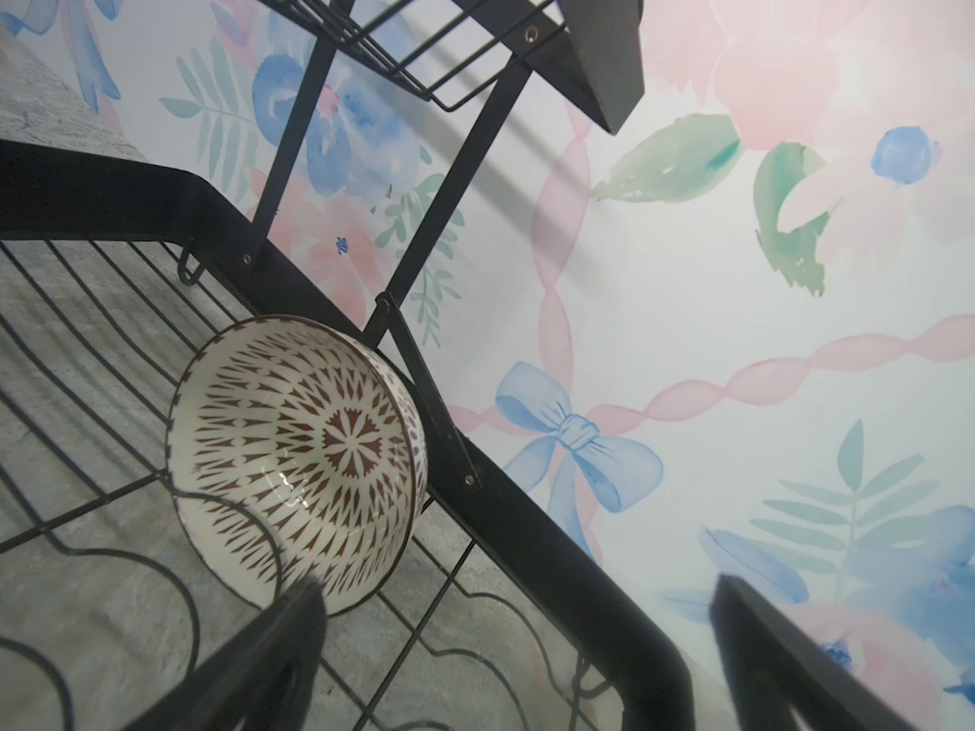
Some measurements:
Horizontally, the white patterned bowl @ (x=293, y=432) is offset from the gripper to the left.
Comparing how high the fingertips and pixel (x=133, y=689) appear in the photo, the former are higher.
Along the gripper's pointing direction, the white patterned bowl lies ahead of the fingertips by 10.0 cm.
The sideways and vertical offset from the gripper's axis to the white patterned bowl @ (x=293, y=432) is 11.3 cm to the left and 2.7 cm down.
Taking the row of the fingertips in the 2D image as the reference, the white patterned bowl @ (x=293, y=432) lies above it.
